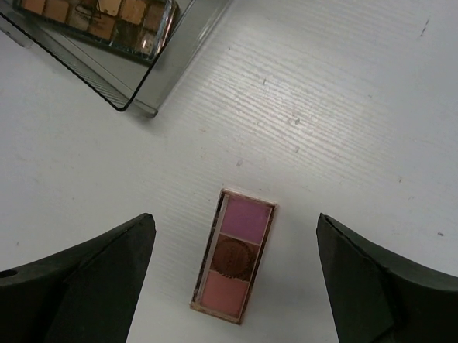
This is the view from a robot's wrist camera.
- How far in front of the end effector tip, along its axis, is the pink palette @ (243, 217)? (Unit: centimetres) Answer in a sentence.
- Along the gripper's pointing direction, the pink palette @ (243, 217) lies ahead of the fingertips by 5.4 centimetres.
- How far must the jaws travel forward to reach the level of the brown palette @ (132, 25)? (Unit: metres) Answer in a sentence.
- The gripper's remaining advance to be level with the brown palette @ (132, 25) is 0.170 metres.
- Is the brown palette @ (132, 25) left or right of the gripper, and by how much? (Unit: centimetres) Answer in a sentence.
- To be in line with the brown palette @ (132, 25), the fingertips should slide 8.7 centimetres to the left.
